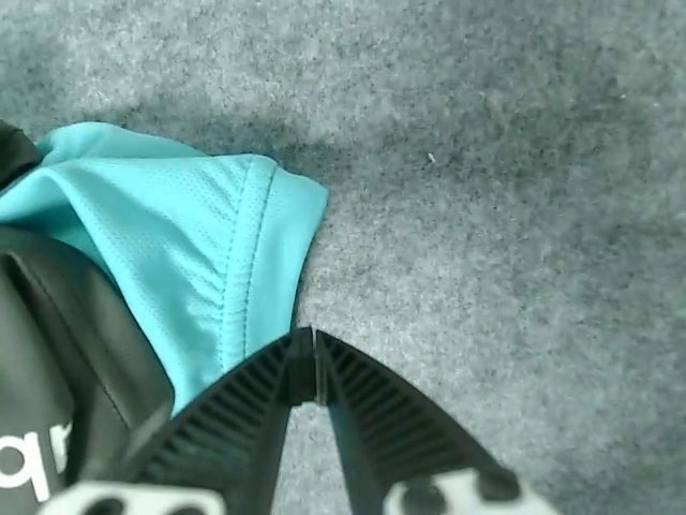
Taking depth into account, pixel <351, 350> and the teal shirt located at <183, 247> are 62 millimeters apart.
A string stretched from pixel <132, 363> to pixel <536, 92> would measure 154 millimeters.
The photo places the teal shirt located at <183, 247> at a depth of 145 millimeters.
